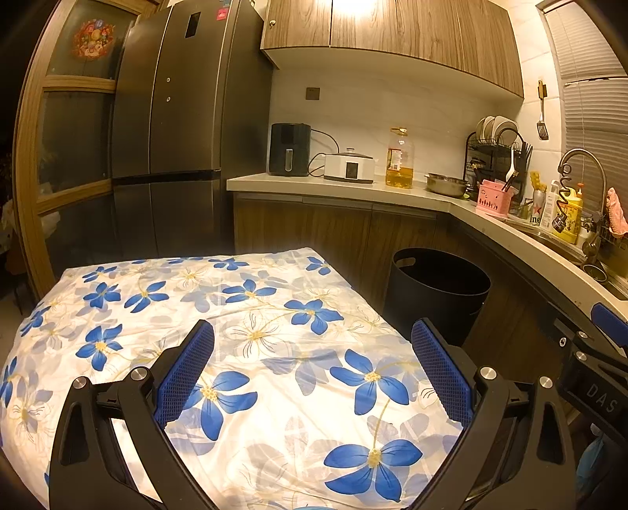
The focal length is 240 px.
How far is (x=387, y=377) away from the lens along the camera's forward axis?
0.942 feet

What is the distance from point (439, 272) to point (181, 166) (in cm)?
102.4

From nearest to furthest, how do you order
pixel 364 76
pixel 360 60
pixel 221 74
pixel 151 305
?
pixel 151 305
pixel 221 74
pixel 360 60
pixel 364 76

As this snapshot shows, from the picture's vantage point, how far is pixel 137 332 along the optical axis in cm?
29.4

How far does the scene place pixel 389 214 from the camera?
98.4cm

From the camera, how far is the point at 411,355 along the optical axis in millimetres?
328

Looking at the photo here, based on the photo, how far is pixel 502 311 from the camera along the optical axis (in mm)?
510

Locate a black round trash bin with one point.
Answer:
[436,294]

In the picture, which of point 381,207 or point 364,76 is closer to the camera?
point 381,207

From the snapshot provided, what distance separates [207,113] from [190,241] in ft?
1.852

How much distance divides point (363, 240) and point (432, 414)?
33.90 inches

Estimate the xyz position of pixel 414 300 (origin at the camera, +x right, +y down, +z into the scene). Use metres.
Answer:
(0.182, 0.078, 0.401)

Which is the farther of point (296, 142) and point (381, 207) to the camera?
point (296, 142)

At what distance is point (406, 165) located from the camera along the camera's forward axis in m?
1.202

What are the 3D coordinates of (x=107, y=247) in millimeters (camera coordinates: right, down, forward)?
(-1245, -56, 1083)

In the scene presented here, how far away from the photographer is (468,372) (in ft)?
0.220

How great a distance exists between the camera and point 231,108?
0.886 meters

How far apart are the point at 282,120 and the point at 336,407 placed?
156.6cm
